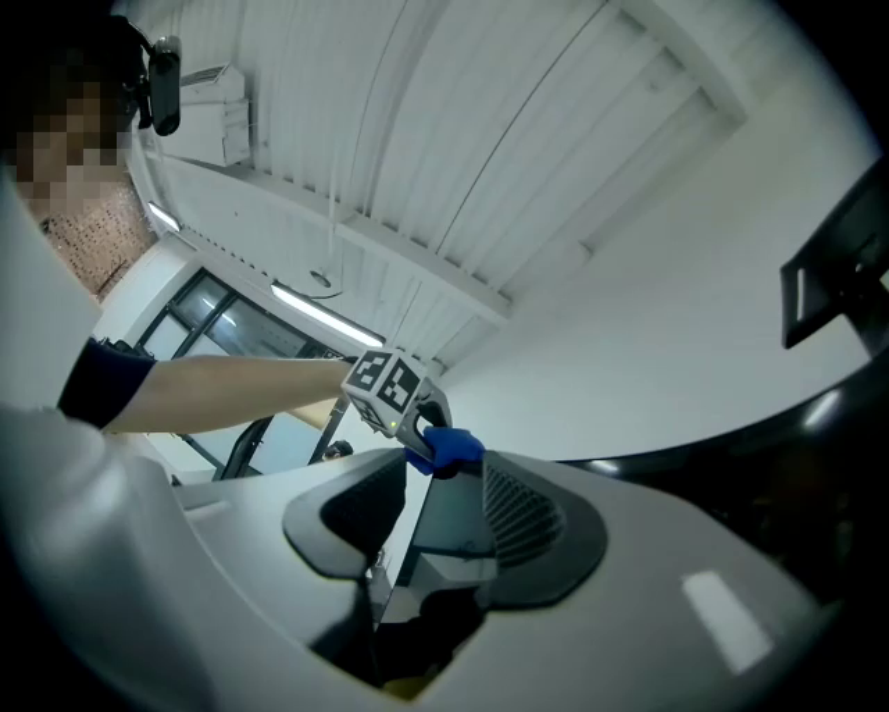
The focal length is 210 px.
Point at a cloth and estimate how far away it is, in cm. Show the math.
Location: (453, 447)
Edges: (423, 430), (459, 468)
Apparent size = √((459 - 423)² + (468 - 430)²) = 52 px
Real size ≈ 8.2 cm
Depth = focal length × real size / apparent size = 210 × 8.2 / 52 = 33.1 cm
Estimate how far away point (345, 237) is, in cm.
120.0
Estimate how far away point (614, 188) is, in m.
0.696
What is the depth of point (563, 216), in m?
0.915
